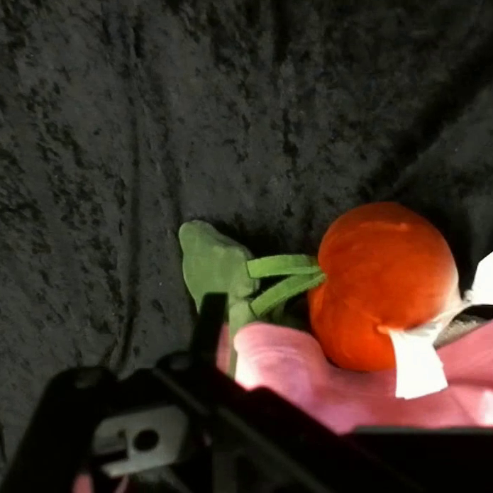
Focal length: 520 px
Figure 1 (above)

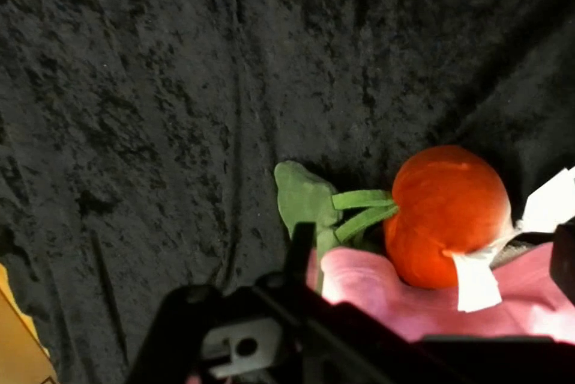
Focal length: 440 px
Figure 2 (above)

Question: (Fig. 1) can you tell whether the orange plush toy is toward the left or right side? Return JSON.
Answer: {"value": "right"}

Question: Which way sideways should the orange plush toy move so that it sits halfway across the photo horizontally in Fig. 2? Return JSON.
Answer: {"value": "left"}

